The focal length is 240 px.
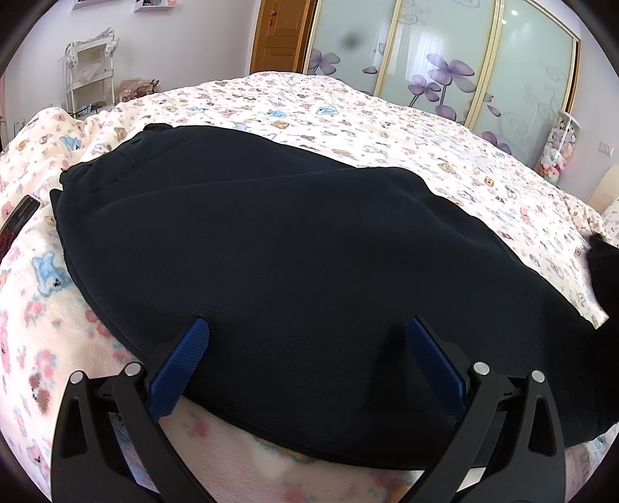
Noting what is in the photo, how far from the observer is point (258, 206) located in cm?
14.7

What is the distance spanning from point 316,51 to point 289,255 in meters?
2.434

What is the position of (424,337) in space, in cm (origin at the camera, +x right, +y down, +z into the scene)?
(4.9, 3.6, 8.9)

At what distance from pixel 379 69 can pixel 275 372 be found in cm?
228.6

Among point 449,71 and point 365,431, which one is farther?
point 449,71

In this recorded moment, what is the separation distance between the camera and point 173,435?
62 millimetres

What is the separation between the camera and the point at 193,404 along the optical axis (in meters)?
0.076

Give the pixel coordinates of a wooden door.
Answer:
(277,35)

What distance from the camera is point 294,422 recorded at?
7.9cm

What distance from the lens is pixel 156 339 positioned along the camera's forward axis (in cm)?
8.9

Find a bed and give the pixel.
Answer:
(387,128)

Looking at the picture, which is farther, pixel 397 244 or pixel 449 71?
pixel 449 71

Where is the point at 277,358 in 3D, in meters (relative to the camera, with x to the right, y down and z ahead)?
(-0.014, 0.046, 0.096)

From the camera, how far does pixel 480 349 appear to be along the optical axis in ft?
0.361

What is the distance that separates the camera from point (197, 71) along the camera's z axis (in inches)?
71.16

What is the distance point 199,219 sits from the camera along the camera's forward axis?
0.442 ft

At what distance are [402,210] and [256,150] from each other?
138 mm

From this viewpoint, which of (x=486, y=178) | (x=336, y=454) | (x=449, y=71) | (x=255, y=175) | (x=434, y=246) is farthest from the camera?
(x=449, y=71)

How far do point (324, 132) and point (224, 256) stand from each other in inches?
12.95

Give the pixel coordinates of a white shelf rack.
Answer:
(89, 73)
